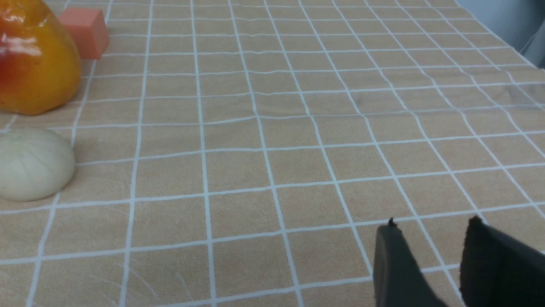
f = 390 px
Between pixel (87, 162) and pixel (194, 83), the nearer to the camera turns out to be pixel (87, 162).
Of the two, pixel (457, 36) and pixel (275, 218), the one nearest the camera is pixel (275, 218).
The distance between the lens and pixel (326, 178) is 29 centimetres.
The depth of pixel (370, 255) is 25 centimetres.
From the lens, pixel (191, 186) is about 28 centimetres away.
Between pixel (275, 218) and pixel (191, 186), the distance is 7 centimetres.
